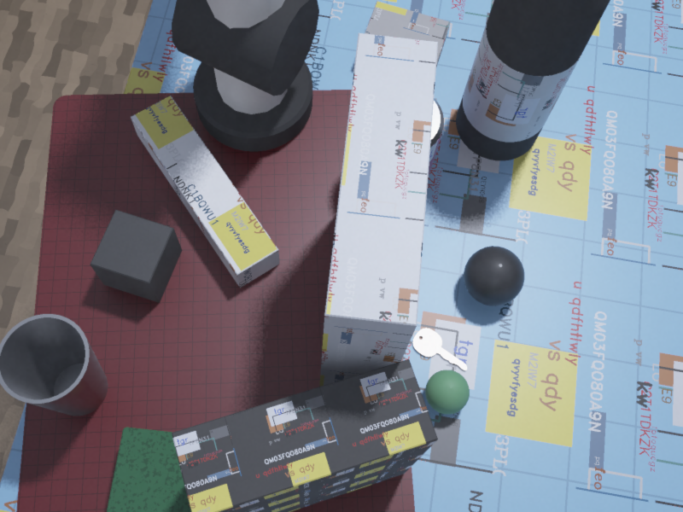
distance from camera to the block seen at (137, 256)? Reply in plain English.
The block seen at (137, 256) has a depth from the camera of 72.9 cm.
distance from camera to the spot at pixel (124, 334)? Reply in plain English.
The spot at pixel (124, 334) has a depth from the camera of 76.1 cm.
distance from camera to the box seen at (206, 191)? Reply in plain English.
The box seen at (206, 191) has a depth from the camera of 77.6 cm.
distance from camera to the spot at pixel (179, 63)? Reply in plain English.
The spot at pixel (179, 63) has a depth from the camera of 87.4 cm.
distance from camera to the spot at pixel (275, 410)? Reply in plain English.
The spot at pixel (275, 410) has a depth from the camera of 54.1 cm.
distance from camera to the spot at pixel (479, 118)? Reply in plain English.
The spot at pixel (479, 118) has a depth from the camera of 79.5 cm.
